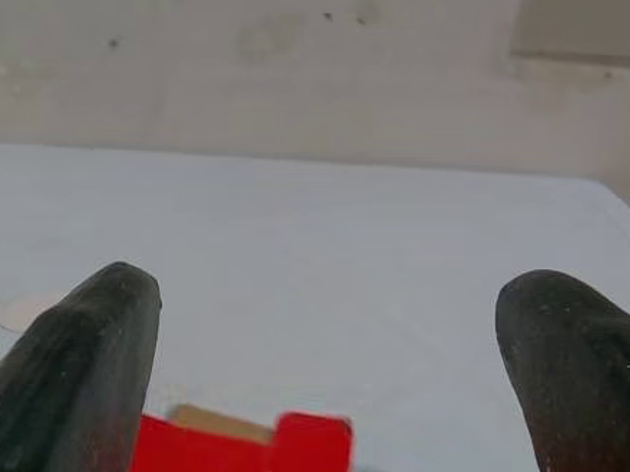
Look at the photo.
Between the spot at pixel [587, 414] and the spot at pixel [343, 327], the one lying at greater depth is the spot at pixel [343, 327].
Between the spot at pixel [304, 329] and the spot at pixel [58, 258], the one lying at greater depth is the spot at pixel [58, 258].
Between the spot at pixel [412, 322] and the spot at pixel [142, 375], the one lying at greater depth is the spot at pixel [412, 322].
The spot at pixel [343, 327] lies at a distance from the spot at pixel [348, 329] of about 0.3 centimeters.
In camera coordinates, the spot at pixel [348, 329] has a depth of 31.4 centimeters.
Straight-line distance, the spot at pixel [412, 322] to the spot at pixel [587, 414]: 25.2 centimeters.
